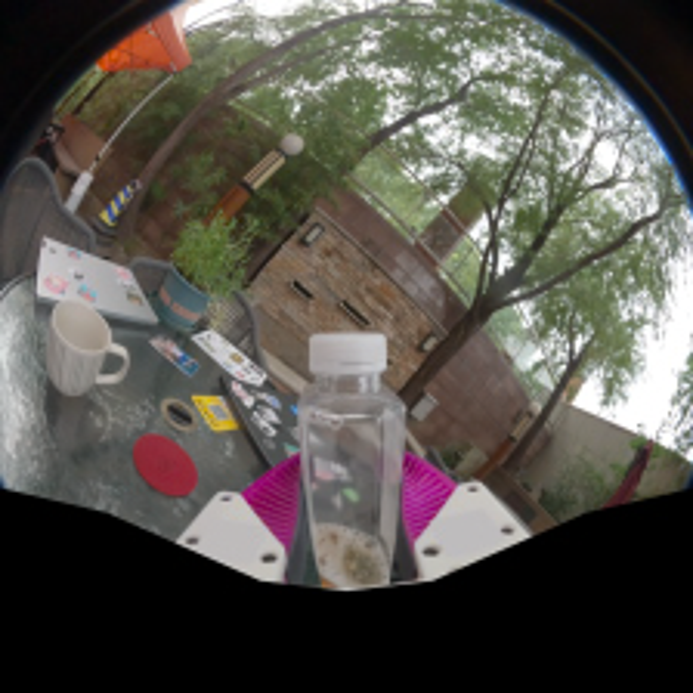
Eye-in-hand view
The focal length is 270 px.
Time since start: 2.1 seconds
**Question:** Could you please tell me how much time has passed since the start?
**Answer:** 2.1 seconds have passed since the start.

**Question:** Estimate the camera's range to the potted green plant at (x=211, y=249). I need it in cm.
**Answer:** 50 cm.

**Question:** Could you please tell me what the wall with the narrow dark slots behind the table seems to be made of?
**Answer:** Stone or brick

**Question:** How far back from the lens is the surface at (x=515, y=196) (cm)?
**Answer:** 291 cm.

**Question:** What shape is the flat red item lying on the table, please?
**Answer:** Round, like a disc

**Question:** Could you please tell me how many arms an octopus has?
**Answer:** An octopus has eight arms.

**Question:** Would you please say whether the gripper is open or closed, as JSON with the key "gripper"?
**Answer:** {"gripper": "closed"}

